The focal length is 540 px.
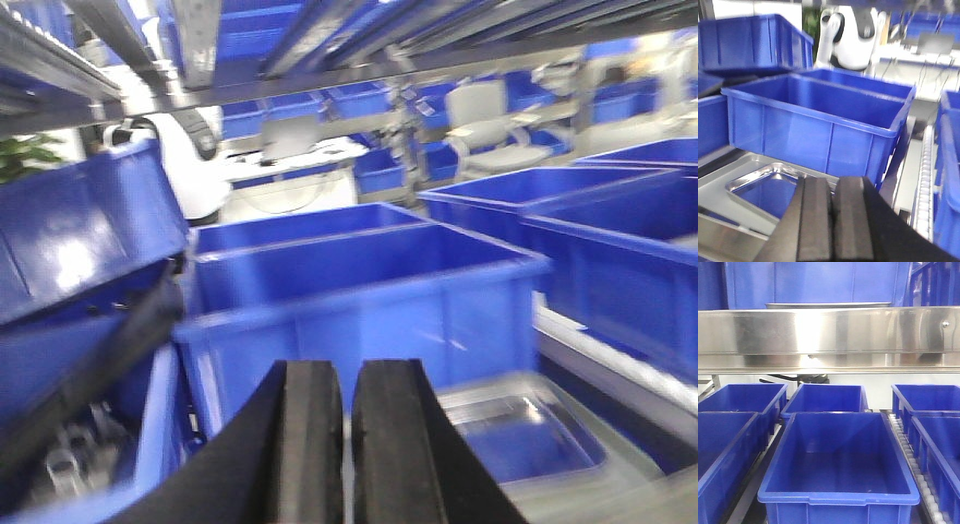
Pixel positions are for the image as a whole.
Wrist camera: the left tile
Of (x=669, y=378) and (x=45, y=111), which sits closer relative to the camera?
(x=669, y=378)

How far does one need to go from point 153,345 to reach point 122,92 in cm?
63.9

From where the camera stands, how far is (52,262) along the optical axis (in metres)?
0.77

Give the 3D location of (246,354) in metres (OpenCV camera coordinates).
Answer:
(-0.110, 0.144, 0.663)

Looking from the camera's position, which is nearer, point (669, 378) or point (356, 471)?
point (356, 471)

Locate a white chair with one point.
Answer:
[485,122]

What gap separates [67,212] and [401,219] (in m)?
0.64

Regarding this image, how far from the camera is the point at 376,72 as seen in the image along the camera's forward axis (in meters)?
1.19

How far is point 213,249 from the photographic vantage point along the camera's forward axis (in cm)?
121.8

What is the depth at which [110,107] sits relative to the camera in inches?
41.64

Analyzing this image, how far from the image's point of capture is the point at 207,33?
0.63 meters

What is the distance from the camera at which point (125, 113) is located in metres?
1.06

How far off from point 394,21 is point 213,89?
0.47 meters

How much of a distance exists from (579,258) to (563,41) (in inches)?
26.90

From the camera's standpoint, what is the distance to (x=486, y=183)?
1.35m

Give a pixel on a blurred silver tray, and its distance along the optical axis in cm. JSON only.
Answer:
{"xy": [544, 436], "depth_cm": 58.7}

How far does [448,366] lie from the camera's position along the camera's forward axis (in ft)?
2.38

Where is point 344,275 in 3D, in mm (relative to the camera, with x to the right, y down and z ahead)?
(18, 72, 1020)

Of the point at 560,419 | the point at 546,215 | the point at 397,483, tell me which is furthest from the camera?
the point at 546,215
